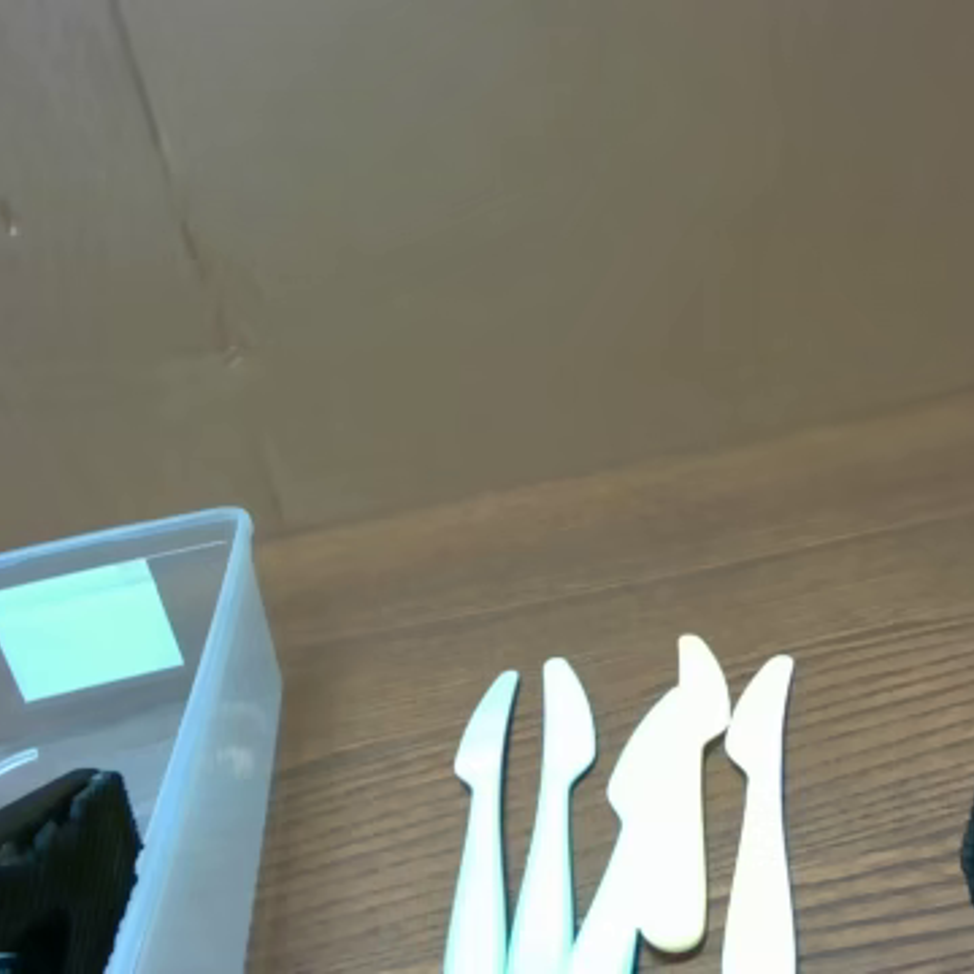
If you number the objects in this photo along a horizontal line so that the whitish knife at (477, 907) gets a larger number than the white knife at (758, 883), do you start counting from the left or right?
right

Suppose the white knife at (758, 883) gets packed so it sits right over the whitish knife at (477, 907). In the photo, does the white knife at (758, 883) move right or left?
left

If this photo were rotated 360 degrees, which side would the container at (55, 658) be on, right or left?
left

